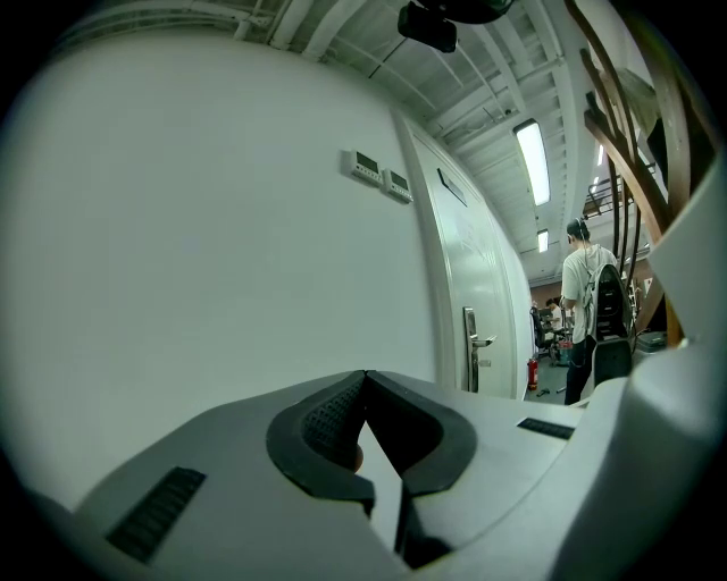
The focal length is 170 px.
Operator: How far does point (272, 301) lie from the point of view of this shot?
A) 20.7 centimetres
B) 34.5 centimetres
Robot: A
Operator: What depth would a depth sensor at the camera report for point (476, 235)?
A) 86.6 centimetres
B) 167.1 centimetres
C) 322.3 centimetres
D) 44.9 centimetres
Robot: A
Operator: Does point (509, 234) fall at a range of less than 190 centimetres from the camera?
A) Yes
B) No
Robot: B
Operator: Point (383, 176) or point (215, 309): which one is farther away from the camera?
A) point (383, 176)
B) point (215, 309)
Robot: A
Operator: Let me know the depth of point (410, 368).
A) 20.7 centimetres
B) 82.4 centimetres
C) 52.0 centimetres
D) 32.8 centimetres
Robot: D
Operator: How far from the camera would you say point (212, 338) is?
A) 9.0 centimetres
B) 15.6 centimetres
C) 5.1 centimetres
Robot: B
